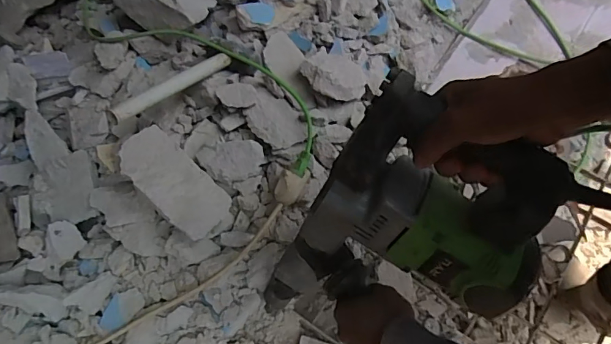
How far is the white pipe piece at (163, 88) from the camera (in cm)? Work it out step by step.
Opposite edges: (112, 117), (229, 58)
True size ≈ 21.1 cm
Size in the image = √((229 - 112)² + (117 - 58)²) = 131 px
Focal length ≈ 440 px
Distance = focal length × true size / size in the image = 440 × 21.1 / 131 = 70.9 cm
